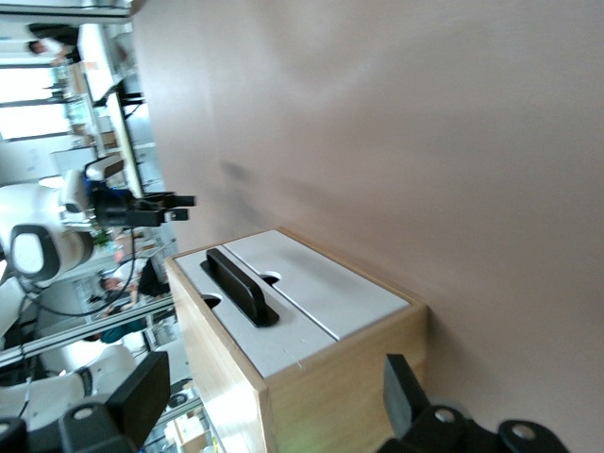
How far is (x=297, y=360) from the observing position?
32.7 centimetres

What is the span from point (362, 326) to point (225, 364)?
145mm

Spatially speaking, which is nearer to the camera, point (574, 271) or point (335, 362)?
point (574, 271)

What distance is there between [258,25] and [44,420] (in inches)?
39.17

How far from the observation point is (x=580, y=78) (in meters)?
0.231

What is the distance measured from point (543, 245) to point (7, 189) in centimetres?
83.0

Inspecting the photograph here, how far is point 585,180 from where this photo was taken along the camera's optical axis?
9.55 inches

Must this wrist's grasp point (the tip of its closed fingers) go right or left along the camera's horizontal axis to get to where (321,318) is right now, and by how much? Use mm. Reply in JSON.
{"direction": "right", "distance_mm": 28}

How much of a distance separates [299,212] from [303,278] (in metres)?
0.148

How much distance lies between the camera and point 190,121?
0.971m

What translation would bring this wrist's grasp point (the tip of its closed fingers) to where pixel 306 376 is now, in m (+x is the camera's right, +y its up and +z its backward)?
(0.012, -0.070, -0.156)

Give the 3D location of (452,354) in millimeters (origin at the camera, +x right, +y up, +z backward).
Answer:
(157, -134, -386)

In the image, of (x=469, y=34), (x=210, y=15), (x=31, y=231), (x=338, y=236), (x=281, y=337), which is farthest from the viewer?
(x=210, y=15)

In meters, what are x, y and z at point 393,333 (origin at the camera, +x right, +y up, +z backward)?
(0.091, -0.108, -0.374)

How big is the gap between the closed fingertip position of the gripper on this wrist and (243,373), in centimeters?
17.4

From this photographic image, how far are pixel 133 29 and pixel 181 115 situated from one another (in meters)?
0.537

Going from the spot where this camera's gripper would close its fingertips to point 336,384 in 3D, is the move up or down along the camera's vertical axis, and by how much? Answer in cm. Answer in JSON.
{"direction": "down", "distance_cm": 8.9}

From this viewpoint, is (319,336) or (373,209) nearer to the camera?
(319,336)

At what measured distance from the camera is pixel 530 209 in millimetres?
278

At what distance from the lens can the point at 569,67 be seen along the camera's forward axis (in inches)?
9.22

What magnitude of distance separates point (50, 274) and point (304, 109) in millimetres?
564

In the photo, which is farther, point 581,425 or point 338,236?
point 338,236

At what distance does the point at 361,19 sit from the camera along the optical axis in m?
0.372

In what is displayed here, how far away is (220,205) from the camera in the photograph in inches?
36.63

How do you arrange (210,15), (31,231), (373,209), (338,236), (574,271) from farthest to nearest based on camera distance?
(210,15), (31,231), (338,236), (373,209), (574,271)

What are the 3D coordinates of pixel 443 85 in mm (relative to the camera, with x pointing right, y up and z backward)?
(120, 123, -314)

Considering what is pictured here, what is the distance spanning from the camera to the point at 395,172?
1.269 feet
